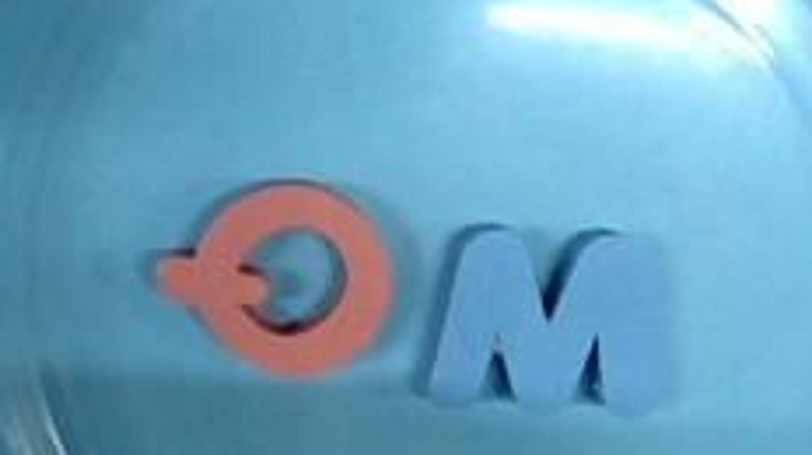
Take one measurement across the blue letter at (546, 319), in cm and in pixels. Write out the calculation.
Physical size ≈ 3.7 cm
Edges: (446, 313), (663, 326)
Apparent size = √((663 - 446)² + (326 - 313)²) = 217 px
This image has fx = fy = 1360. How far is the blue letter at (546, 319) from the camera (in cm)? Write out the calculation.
Distance = focal length · physical size / apparent size = 1360 · 3.7 / 217 = 23.2 cm
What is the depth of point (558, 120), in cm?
23.2
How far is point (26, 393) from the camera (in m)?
0.226
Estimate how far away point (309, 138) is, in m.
0.231
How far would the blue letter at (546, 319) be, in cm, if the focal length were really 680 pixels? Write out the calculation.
Distance = focal length · physical size / apparent size = 680 · 3.7 / 217 = 11.6 cm
